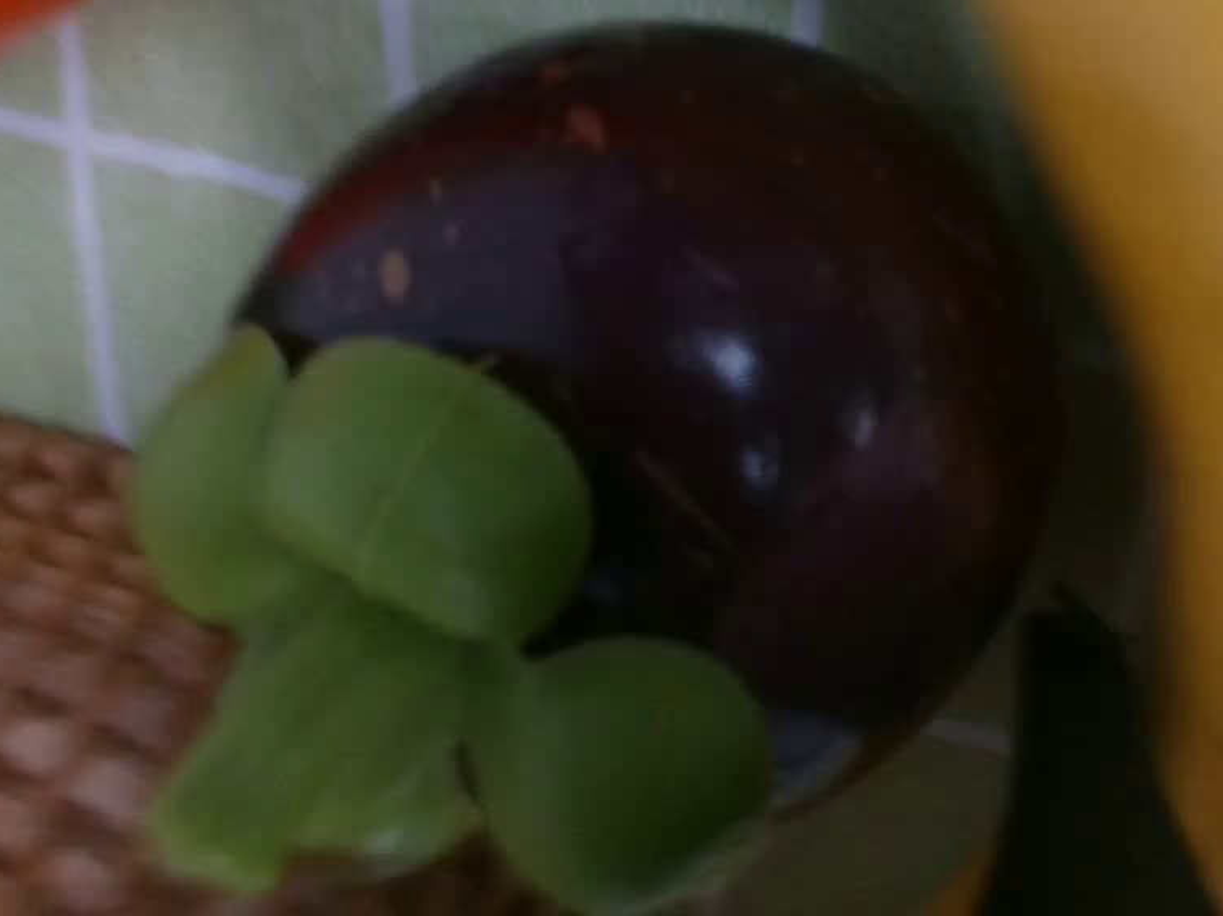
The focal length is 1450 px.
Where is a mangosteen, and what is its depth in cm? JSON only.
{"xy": [686, 350], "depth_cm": 8.9}
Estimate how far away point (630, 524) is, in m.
0.090
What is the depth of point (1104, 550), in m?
0.136
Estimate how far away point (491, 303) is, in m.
0.090
